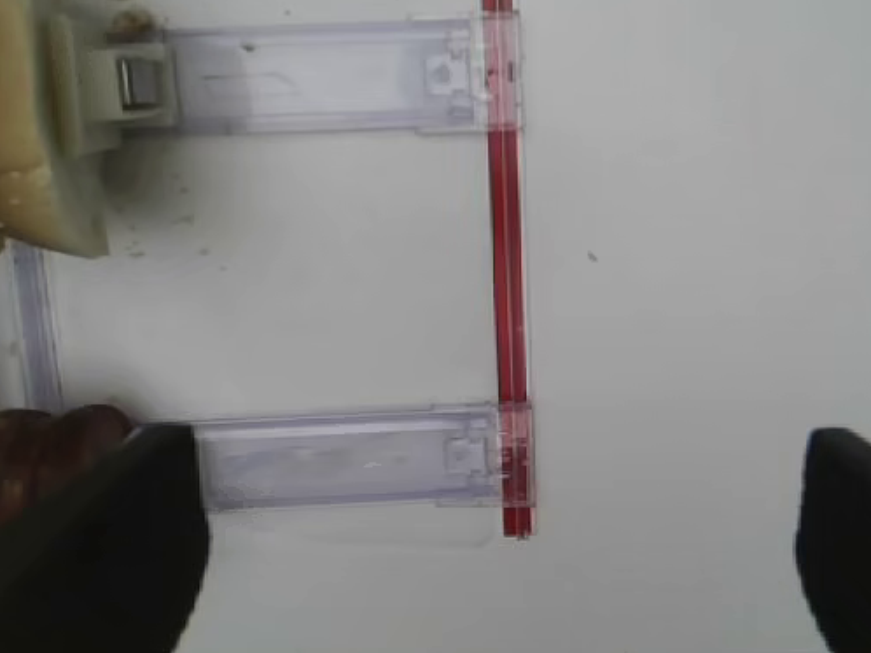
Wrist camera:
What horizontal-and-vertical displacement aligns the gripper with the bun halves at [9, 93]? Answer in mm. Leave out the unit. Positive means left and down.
[109, -38]
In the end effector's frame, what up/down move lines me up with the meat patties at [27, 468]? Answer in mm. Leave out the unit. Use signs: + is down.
77
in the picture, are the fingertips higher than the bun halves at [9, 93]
no
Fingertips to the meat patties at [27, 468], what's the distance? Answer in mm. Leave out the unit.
197
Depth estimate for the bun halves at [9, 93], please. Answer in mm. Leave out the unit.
192
